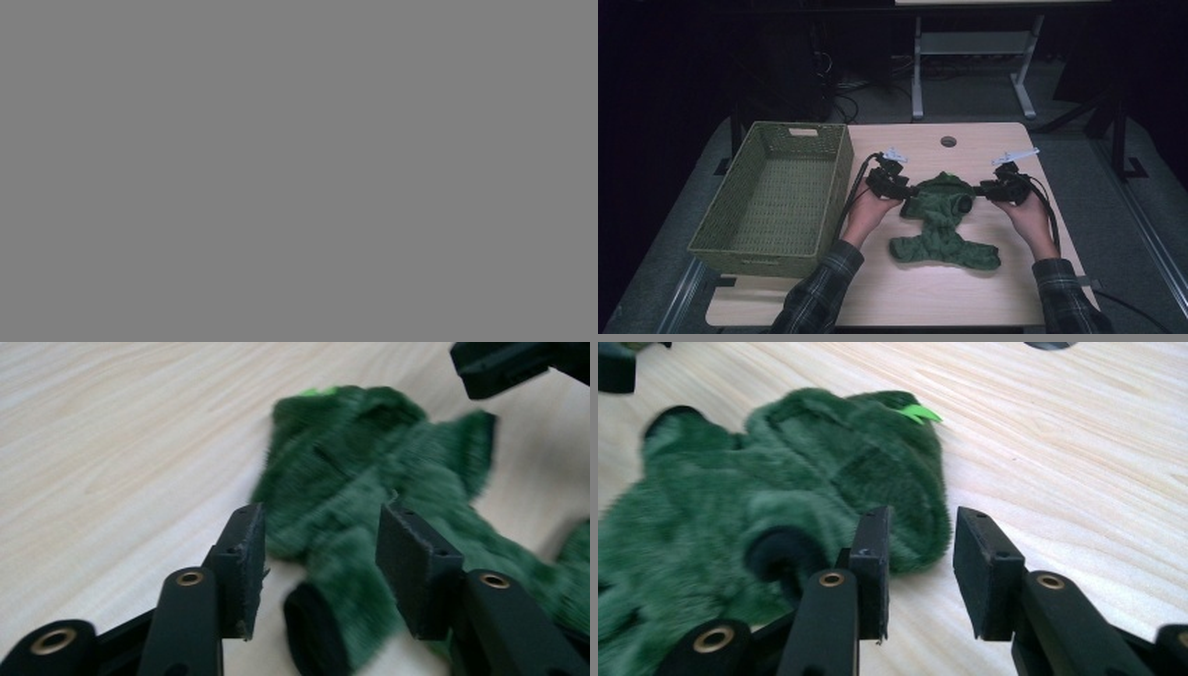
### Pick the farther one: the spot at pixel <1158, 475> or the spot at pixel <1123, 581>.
the spot at pixel <1158, 475>

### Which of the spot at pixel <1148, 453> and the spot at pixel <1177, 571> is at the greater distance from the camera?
the spot at pixel <1148, 453>

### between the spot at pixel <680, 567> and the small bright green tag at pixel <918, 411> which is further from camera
the small bright green tag at pixel <918, 411>

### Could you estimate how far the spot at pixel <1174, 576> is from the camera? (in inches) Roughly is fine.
6 in

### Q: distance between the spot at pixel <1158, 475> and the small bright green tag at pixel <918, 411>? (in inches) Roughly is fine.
6 in

